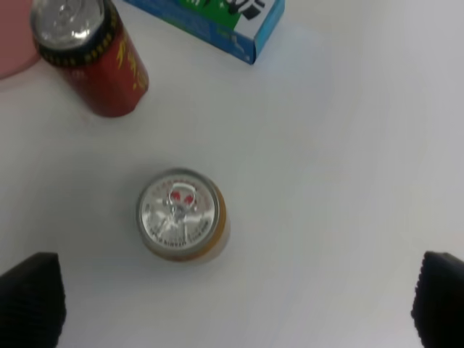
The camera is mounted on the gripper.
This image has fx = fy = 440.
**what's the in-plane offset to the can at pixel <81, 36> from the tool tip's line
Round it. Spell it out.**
Left eleven centimetres, up five centimetres.

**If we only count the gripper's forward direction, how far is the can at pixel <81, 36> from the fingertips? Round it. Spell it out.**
Twenty-two centimetres.

